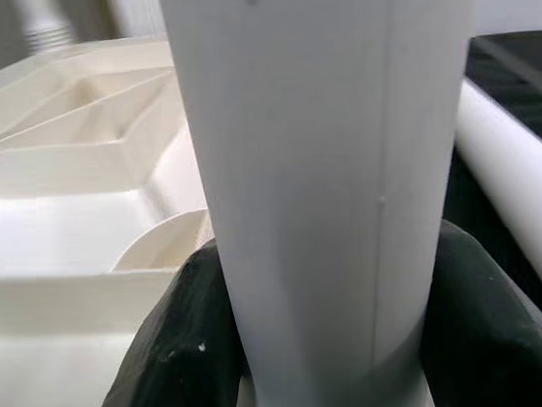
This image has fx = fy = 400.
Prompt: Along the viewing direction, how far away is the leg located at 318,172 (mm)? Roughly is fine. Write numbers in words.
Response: fifty-two millimetres

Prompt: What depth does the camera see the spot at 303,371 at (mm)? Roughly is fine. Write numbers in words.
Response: sixty-three millimetres

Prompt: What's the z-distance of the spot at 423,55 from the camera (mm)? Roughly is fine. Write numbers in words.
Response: fifty-two millimetres

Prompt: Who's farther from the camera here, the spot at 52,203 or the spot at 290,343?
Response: the spot at 52,203

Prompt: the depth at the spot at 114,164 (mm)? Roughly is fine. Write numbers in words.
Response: two hundred sixty-two millimetres

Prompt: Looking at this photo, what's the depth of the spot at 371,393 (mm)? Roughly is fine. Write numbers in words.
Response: sixty-six millimetres

